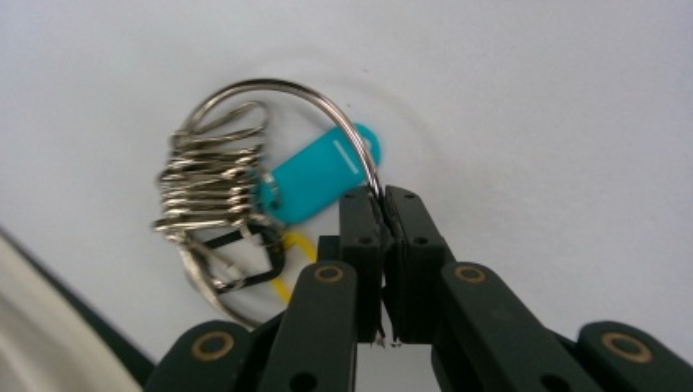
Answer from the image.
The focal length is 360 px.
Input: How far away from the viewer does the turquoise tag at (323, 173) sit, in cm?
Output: 12.8 cm
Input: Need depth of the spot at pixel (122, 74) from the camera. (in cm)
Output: 13.7 cm
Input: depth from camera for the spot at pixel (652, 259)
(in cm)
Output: 12.2 cm
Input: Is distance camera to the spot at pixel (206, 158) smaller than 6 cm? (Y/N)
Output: N
